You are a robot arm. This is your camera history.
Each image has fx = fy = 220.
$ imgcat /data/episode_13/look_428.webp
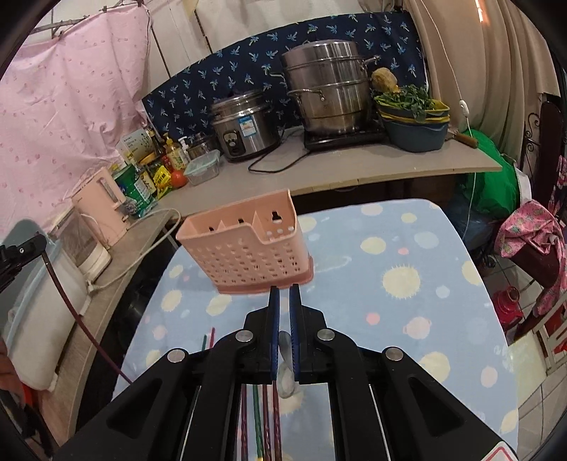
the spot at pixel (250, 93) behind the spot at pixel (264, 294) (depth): 306 millimeters
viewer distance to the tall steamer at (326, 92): 534 millimeters
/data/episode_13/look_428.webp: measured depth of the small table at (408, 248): 341 millimeters
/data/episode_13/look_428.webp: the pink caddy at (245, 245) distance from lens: 303 millimeters
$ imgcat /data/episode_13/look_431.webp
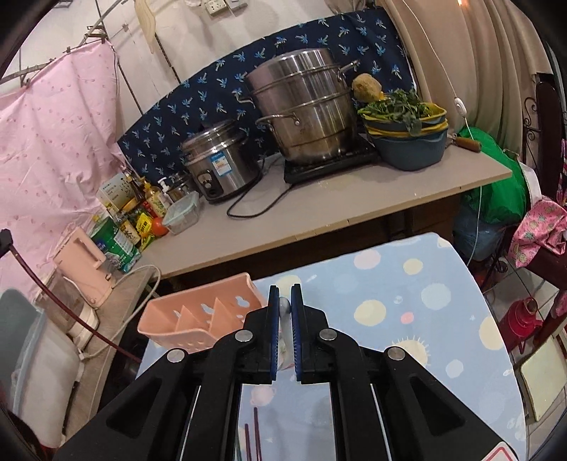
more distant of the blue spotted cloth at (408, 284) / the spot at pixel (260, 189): the spot at pixel (260, 189)
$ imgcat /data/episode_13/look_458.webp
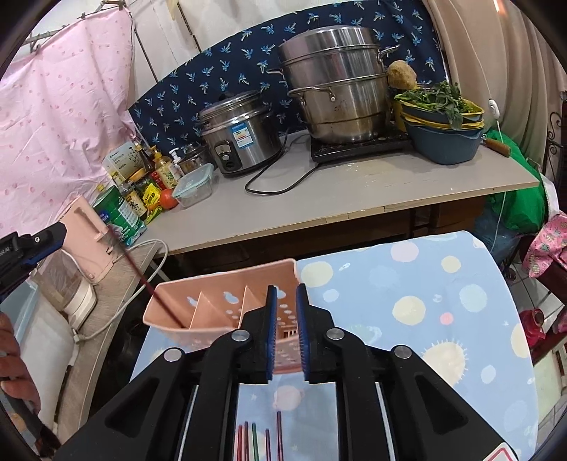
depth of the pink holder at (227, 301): 249 millimeters
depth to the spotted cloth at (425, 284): 267 millimeters
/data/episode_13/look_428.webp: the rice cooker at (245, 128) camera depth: 717 millimeters
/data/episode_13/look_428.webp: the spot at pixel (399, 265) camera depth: 322 millimeters
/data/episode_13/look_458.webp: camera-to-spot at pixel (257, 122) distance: 609 millimeters
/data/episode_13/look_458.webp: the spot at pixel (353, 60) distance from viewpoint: 359 millimeters
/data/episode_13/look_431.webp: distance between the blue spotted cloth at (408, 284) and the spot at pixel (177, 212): 719 millimeters
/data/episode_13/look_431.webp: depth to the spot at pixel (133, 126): 808 millimeters
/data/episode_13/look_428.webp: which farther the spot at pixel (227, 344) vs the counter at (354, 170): the counter at (354, 170)
